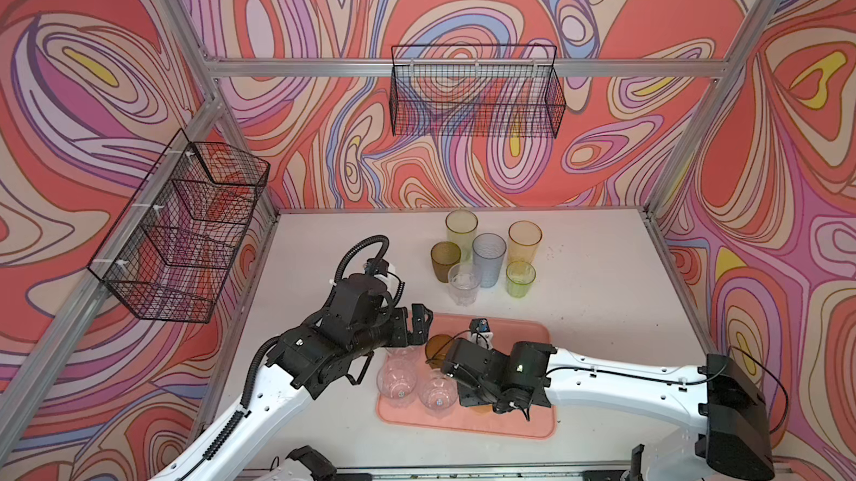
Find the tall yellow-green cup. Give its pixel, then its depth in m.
(461, 226), 1.013 m
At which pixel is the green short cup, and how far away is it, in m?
(520, 274), 1.036 m
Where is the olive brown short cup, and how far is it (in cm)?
(444, 255), 103.2 cm
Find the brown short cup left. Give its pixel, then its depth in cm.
(437, 347), 87.1 cm
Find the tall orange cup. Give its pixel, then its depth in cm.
(524, 235), 99.4 cm
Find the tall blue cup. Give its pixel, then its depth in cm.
(488, 249), 102.9 cm
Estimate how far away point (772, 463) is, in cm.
42.7
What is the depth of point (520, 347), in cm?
56.5
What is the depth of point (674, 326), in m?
0.992
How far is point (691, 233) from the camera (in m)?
1.090
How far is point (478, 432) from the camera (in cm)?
82.1
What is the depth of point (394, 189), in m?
1.218
